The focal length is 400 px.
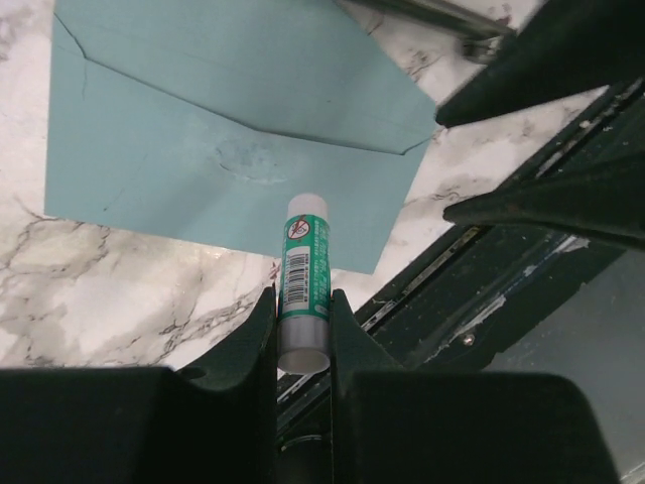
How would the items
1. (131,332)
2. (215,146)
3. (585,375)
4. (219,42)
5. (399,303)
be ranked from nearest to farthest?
(219,42), (215,146), (131,332), (399,303), (585,375)

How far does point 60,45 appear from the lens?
20.0cm

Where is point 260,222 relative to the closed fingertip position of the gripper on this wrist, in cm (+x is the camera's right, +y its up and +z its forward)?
(-3.7, 3.5, 11.8)

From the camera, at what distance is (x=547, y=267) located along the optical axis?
1.125 feet

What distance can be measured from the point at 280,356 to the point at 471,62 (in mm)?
227

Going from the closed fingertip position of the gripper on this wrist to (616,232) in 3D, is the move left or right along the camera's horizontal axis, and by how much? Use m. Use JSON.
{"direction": "right", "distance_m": 0.071}

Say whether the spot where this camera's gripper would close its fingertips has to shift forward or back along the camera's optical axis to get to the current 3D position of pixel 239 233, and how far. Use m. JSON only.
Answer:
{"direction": "forward", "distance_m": 0.118}

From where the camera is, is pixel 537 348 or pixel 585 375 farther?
pixel 585 375

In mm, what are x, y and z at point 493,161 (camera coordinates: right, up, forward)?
(122, 62, 287)

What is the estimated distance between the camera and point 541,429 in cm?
3.1

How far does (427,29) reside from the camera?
236 millimetres

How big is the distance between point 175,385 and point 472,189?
288 millimetres

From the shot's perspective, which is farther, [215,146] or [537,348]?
[537,348]

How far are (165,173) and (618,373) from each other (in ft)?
1.654

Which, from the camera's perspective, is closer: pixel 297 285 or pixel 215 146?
pixel 297 285

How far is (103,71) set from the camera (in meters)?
0.209

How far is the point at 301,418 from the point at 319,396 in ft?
0.093

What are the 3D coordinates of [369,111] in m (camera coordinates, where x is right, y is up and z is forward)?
(0.028, 0.086, 0.250)

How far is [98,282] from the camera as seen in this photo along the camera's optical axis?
0.261 m

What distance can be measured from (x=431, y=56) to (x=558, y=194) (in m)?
0.180

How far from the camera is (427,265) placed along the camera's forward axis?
32.2 centimetres

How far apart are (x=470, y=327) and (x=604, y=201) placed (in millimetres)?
287

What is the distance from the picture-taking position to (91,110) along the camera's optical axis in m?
0.216

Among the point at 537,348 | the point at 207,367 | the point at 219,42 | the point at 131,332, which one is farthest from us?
the point at 537,348

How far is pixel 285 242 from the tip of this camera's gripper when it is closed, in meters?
0.025

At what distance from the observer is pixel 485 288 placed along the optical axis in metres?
0.341

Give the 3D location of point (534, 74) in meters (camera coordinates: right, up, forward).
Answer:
(0.059, 0.049, 0.111)
